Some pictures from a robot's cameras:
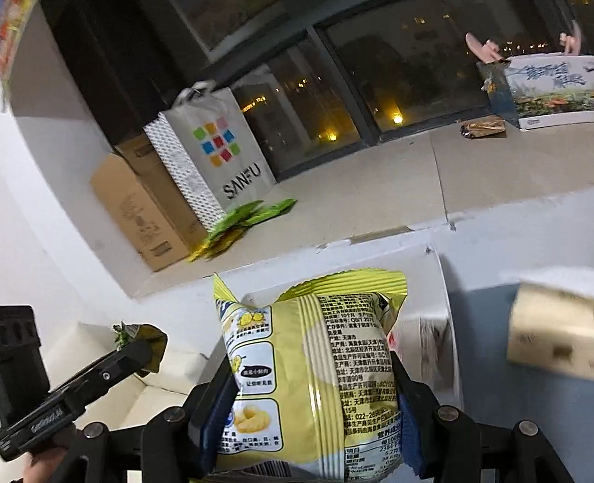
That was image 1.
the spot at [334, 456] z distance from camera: 6.4 cm
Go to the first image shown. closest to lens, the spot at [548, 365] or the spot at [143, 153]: The spot at [548, 365]
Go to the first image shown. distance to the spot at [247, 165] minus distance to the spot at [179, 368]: 13.3 cm
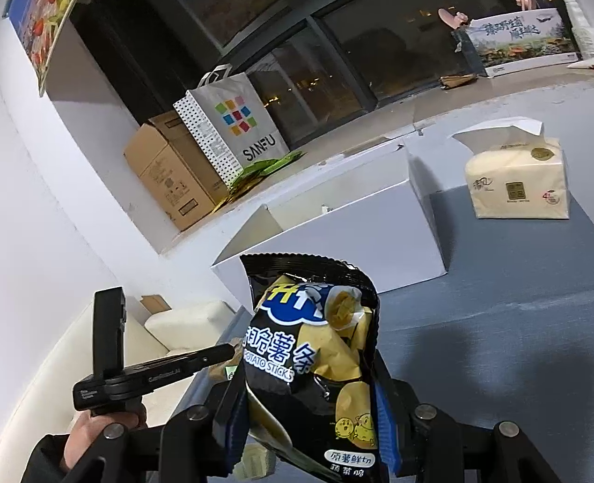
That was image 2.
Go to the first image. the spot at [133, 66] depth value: 96.8 cm
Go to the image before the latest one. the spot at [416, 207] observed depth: 38.3 cm
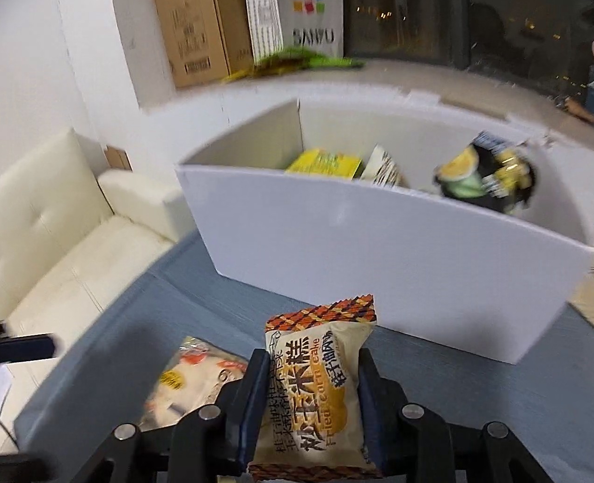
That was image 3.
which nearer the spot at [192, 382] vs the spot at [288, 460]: The spot at [288, 460]
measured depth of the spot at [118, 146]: 91.6 cm
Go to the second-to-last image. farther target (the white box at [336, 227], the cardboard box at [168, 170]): The cardboard box
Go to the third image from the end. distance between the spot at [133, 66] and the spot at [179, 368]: 127.1 cm
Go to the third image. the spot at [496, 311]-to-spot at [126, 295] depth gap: 13.3 cm
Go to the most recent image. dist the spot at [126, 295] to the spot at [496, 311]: 34.3 cm
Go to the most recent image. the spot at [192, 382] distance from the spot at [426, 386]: 16.5 cm
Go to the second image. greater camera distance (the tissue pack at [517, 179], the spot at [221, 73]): The spot at [221, 73]
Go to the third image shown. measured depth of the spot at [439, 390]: 16.2 cm
